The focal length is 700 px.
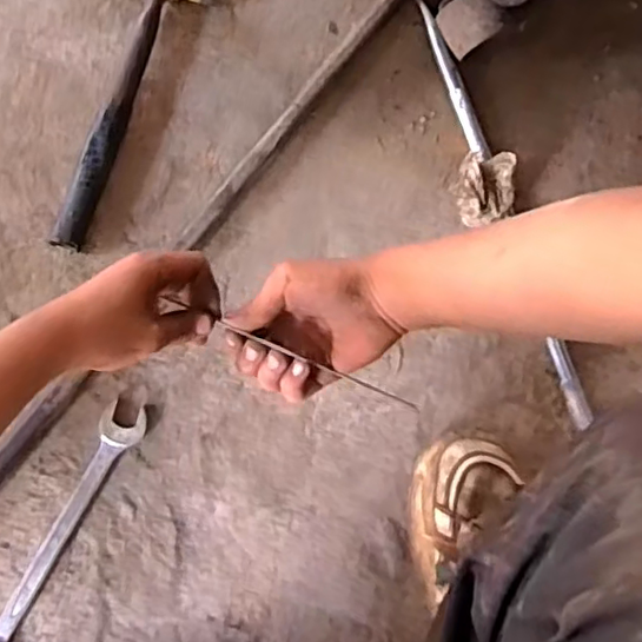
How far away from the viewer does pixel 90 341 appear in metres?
0.414

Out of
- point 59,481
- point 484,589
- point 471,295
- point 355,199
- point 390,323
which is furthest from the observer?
point 355,199

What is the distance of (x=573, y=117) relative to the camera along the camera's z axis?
728 mm

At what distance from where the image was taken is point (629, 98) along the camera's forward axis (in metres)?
0.738

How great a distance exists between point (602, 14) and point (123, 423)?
25.04 inches

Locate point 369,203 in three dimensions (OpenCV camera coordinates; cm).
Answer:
(4.5, -11.6, 67.6)

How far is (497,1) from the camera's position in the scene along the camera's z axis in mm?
646

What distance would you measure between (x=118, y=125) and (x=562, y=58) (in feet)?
1.513

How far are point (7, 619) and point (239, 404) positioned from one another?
0.261 metres

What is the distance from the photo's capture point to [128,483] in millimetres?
622

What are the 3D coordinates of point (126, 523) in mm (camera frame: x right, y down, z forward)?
(-172, 175, 621)

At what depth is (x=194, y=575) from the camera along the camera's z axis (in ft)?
2.070

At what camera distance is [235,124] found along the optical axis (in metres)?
0.663

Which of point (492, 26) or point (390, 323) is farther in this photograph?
point (492, 26)

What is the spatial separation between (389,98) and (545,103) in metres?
0.162

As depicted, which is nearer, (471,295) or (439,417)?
(471,295)

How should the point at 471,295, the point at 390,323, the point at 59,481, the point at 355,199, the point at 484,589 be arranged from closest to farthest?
the point at 484,589 → the point at 471,295 → the point at 390,323 → the point at 59,481 → the point at 355,199

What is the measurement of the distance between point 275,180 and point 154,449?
274mm

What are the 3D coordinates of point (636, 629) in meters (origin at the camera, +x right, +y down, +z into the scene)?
(0.103, 0.101, 0.267)

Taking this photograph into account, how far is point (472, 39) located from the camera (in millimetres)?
660

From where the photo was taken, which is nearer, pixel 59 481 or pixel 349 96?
pixel 59 481

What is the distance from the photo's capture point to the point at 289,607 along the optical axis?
642 mm

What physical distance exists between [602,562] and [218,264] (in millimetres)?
447
